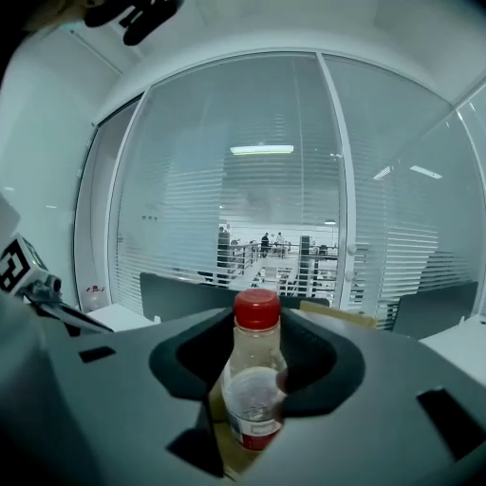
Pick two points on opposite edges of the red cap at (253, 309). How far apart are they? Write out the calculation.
True size ~ 3.5 cm
Edge pixels: (233, 309), (280, 309)
Size in the image = 280 - 233 = 47 px
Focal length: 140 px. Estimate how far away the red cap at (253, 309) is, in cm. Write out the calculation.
Distance from the camera = focal length * true size / size in the image = 140 * 3.5 / 47 = 10.4 cm
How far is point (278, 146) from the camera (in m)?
0.527
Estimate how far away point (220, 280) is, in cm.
58.5
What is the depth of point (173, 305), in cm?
52.7
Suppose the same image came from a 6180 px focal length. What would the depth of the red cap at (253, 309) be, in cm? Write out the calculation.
Distance from the camera = focal length * true size / size in the image = 6180 * 3.5 / 47 = 460.2 cm
